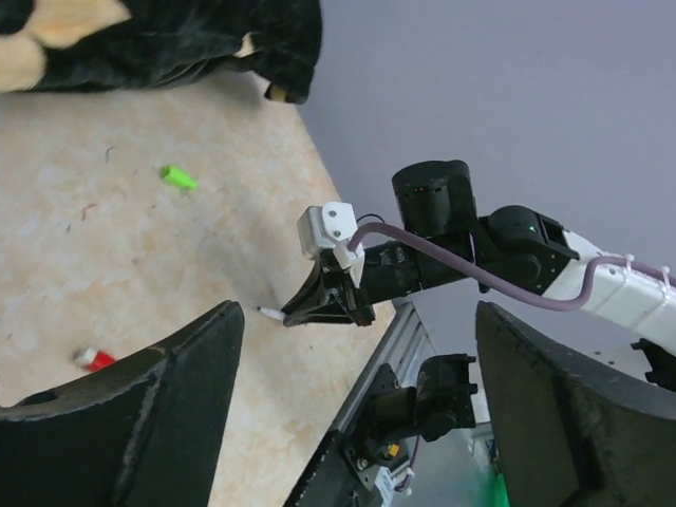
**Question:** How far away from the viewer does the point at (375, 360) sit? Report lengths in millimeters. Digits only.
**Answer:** 684

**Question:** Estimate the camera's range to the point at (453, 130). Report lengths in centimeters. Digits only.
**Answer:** 76.5

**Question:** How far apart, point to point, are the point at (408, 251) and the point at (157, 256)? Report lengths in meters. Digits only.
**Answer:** 0.231

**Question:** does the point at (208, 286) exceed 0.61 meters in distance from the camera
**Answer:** No

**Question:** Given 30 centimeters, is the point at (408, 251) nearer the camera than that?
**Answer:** No

